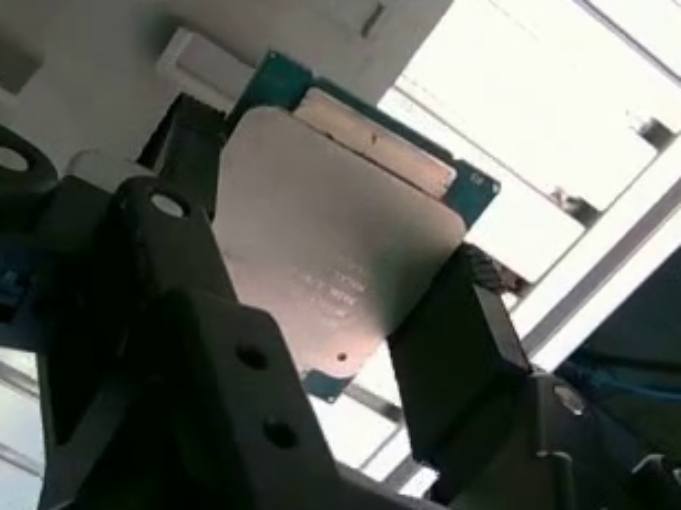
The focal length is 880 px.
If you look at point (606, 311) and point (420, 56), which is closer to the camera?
point (420, 56)

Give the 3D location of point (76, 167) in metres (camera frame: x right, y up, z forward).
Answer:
(-0.037, 0.012, 0.120)

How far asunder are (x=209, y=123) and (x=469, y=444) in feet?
0.213

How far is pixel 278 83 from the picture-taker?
0.138 meters

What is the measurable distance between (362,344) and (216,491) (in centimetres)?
8.8

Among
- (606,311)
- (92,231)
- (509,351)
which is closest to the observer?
(92,231)

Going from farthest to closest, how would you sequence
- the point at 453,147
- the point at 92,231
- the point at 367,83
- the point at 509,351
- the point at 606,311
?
the point at 606,311, the point at 453,147, the point at 367,83, the point at 509,351, the point at 92,231

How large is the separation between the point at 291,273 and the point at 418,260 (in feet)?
0.071

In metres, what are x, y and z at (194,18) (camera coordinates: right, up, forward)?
(-0.050, 0.081, 0.299)

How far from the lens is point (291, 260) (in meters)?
0.150

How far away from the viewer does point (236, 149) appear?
13.9 centimetres

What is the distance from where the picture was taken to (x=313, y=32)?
0.990 ft

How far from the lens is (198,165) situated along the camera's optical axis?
0.426ft

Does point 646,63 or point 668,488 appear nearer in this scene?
point 668,488

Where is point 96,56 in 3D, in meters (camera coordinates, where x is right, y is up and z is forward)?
(-0.086, 0.070, 0.302)

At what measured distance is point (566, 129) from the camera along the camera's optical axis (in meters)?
0.339

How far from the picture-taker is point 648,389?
1.318 metres

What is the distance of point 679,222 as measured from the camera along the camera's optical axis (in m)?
0.359

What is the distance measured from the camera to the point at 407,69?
322 millimetres

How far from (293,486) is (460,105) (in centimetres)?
27.1

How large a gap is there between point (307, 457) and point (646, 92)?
293 millimetres

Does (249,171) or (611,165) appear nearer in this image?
(249,171)

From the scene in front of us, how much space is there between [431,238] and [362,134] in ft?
0.072
